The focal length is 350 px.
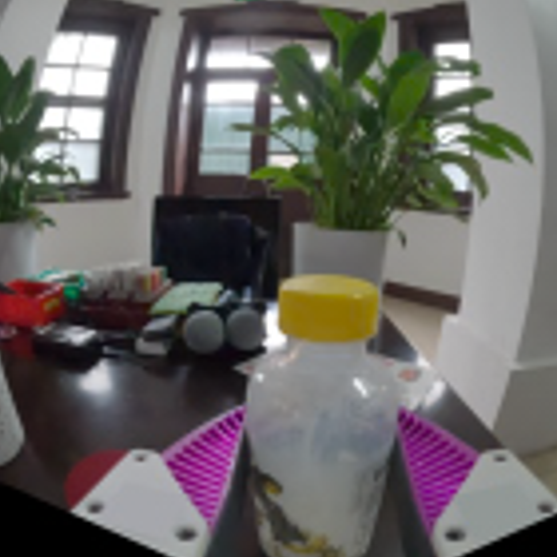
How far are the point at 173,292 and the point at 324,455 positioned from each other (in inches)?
19.55

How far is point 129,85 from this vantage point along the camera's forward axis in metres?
2.911

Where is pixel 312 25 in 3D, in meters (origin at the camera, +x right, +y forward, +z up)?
(0.283, 2.966, 2.674)

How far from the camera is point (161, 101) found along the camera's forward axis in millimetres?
3053

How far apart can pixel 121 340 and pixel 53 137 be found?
0.597 metres

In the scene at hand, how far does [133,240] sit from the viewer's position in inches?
133.51

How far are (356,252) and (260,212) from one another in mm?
627

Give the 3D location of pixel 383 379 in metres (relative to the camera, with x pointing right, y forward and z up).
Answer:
(0.036, 0.113, -0.035)

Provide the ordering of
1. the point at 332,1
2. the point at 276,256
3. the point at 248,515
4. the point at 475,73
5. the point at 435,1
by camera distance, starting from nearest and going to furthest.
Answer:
the point at 248,515 → the point at 475,73 → the point at 276,256 → the point at 435,1 → the point at 332,1

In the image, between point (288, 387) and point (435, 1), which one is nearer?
point (288, 387)

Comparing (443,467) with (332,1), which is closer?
(443,467)

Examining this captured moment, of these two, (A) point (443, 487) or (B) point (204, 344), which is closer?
(A) point (443, 487)

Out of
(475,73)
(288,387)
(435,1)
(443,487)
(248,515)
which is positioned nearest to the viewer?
(443,487)

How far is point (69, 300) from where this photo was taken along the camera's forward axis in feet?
1.714

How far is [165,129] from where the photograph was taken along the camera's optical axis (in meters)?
3.126

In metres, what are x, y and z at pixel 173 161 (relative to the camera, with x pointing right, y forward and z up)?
(-1.059, 3.189, 1.139)

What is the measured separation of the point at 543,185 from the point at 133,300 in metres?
1.065

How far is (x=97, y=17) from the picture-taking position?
8.102 feet

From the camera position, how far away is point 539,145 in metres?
0.755

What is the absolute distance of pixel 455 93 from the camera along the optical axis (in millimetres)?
453

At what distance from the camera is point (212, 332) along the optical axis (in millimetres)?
408

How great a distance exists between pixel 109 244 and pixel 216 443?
3.531m

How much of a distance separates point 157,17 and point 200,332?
3.961m
